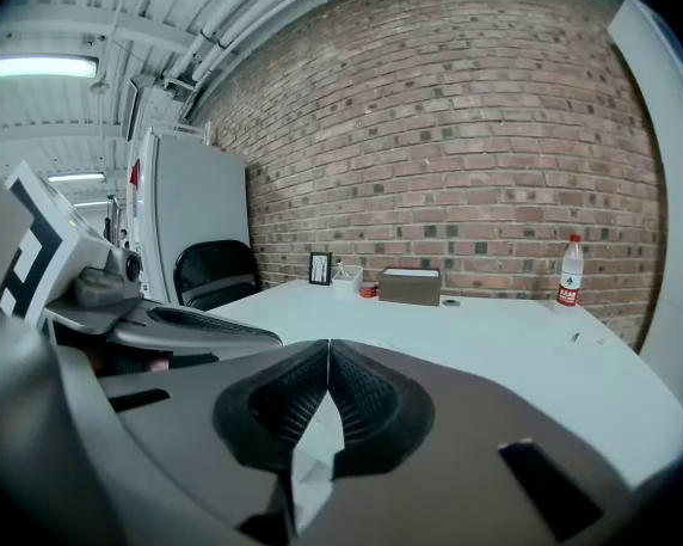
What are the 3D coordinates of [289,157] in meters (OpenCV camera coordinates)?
(-0.265, -0.592, 0.790)

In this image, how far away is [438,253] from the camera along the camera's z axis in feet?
1.969

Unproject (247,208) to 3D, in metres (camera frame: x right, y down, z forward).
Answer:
(-0.603, -0.408, 1.024)

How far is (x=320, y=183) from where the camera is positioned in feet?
2.457

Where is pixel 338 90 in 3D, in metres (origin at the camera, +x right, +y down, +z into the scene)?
(-0.004, -0.825, 0.581)

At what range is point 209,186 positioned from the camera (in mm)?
701

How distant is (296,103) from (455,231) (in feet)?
3.216

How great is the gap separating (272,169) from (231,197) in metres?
0.280

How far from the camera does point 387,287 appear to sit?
1.933 feet

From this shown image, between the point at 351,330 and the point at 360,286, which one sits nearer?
the point at 351,330

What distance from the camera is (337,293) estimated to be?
693 mm

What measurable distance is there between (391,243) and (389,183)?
0.228 m

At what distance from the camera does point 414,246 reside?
63.4 cm

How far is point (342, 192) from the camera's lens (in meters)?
0.712

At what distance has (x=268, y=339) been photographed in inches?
4.48

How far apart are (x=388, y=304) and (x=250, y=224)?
963 millimetres

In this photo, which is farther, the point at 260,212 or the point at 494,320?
the point at 260,212

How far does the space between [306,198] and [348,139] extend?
13.09 inches

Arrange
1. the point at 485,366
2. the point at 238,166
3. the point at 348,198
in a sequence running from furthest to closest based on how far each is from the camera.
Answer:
the point at 238,166 → the point at 348,198 → the point at 485,366

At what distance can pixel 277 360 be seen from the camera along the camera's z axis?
81 mm

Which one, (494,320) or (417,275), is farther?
(417,275)

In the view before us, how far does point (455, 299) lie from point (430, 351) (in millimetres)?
306

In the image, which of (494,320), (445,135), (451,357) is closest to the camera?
(451,357)
